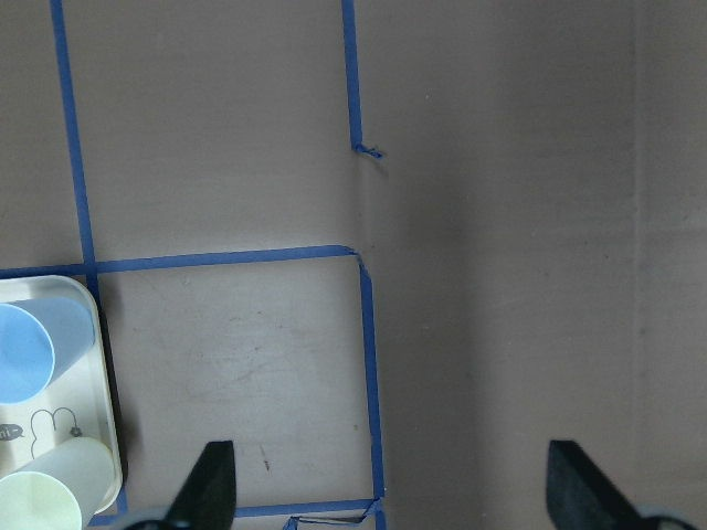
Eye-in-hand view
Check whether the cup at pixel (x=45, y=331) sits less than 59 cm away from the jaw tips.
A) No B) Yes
B
